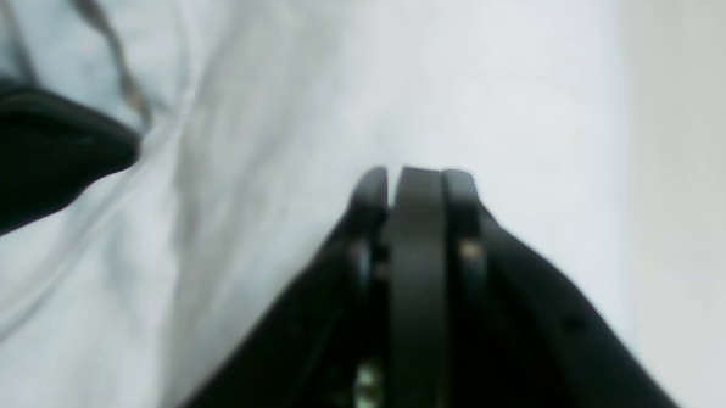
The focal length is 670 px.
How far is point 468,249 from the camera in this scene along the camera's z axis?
0.311 feet

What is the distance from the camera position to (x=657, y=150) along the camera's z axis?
21.0 cm

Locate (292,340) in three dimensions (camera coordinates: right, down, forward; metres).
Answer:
(-0.008, 0.016, 0.080)

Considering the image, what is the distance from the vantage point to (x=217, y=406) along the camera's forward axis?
70mm

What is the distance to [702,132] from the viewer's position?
0.210 metres

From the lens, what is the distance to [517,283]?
0.284 ft

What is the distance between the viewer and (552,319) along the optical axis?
3.12 inches

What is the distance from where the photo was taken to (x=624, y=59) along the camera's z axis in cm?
22.5

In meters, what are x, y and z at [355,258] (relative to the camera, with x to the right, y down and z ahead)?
(-0.001, 0.008, 0.095)

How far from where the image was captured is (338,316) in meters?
0.084

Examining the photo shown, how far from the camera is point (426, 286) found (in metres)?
0.092
